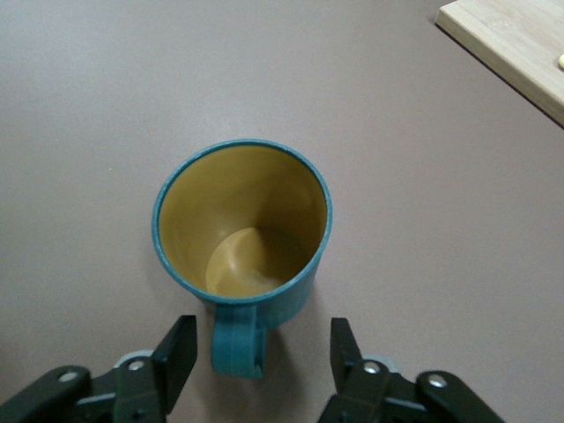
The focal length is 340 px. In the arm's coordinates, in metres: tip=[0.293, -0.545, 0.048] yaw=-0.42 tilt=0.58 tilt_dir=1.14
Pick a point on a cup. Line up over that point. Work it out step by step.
Cup: pixel (241, 222)
Where the gripper would land: (263, 344)
Offset right in the picture: about -0.019 m
Offset up in the picture: about 0.088 m
Picture right, in the arm's axes = (cos(yaw), sin(yaw)) = (cos(-0.42), sin(-0.42)) = (0.913, -0.408)
Picture up, in the arm's axes = (-sin(yaw), cos(yaw)) = (0.408, 0.913)
Move = offset right * picture right + offset up * picture up = -0.019 * (0.913, -0.408) + 0.088 * (0.408, 0.913) = (0.019, 0.088) m
Goal = tip + move = (0.293, -0.545) + (0.019, 0.088) = (0.312, -0.457) m
Length of the move = sqrt(0.019^2 + 0.088^2) = 0.090 m
Lined up before the move (within 0.02 m)? 0.090 >= 0.02, so no
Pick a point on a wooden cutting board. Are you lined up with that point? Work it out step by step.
Wooden cutting board: pixel (515, 35)
Where the gripper would land: (263, 344)
Offset right in the picture: about 0.245 m
Offset up in the picture: about 0.288 m
Picture right, in the arm's axes = (cos(yaw), sin(yaw)) = (cos(-0.42), sin(-0.42)) = (0.913, -0.408)
Picture up, in the arm's axes = (-sin(yaw), cos(yaw)) = (0.408, 0.913)
Move = offset right * picture right + offset up * picture up = 0.245 * (0.913, -0.408) + 0.288 * (0.408, 0.913) = (0.341, 0.163) m
Goal = tip + move = (0.293, -0.545) + (0.341, 0.163) = (0.634, -0.382) m
Length of the move = sqrt(0.341^2 + 0.163^2) = 0.378 m
Lined up (within 0.02 m)? 0.378 >= 0.02, so no
